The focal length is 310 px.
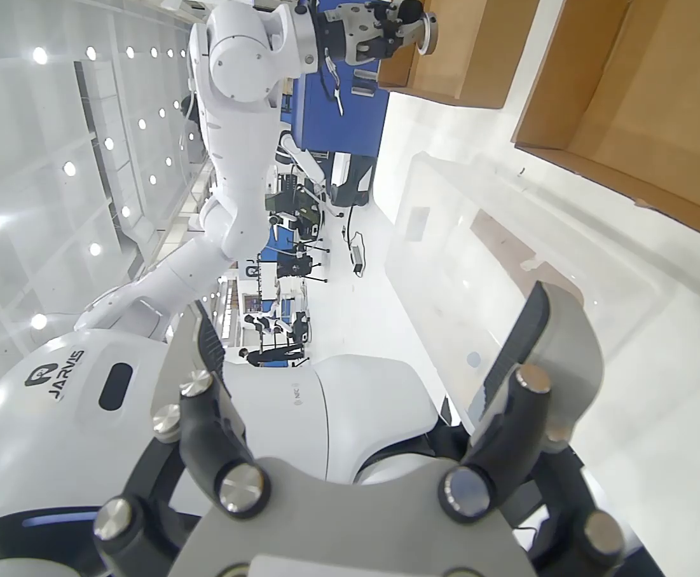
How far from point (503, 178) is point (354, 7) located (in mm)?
297

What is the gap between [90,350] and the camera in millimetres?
361

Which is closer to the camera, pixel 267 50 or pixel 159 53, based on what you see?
pixel 267 50

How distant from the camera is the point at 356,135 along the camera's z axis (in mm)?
1384

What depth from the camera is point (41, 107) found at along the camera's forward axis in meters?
3.032

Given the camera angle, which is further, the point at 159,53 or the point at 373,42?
the point at 159,53

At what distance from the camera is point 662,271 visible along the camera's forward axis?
22.7 cm

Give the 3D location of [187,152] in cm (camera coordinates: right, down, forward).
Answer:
(-321.2, -274.7, 585.9)

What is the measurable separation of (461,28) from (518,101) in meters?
0.190

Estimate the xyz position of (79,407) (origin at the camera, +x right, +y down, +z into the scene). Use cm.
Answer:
(-28.6, 12.6, 30.4)

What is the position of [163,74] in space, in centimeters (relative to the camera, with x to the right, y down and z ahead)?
(-345.9, -399.6, 528.1)

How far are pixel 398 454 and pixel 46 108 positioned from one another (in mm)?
4969

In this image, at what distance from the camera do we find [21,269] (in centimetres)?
300.6

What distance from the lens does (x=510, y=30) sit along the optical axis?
1.051ft

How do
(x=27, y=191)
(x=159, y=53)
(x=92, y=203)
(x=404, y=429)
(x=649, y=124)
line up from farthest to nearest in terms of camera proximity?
(x=159, y=53)
(x=92, y=203)
(x=27, y=191)
(x=404, y=429)
(x=649, y=124)

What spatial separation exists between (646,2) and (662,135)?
4.43 inches

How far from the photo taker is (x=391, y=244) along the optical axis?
48.7 centimetres

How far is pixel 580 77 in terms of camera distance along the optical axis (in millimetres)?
247

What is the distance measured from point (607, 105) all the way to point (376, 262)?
86.27 inches

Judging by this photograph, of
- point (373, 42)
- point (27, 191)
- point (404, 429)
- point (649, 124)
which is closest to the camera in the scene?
point (649, 124)

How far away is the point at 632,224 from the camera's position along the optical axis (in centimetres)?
24.6

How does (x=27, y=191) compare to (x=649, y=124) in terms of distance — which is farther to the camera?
(x=27, y=191)

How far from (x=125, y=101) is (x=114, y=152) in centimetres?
87.8
